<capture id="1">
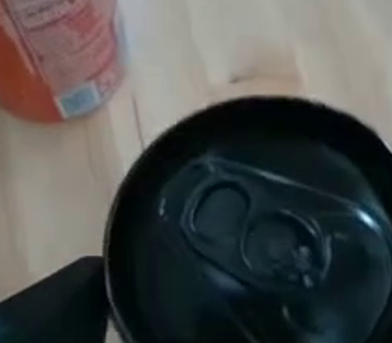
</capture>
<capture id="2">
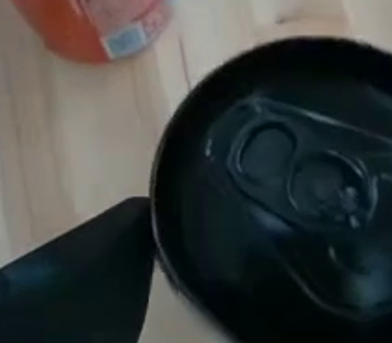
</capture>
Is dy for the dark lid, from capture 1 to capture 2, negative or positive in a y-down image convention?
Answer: negative
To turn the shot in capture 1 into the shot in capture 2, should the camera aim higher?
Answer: no
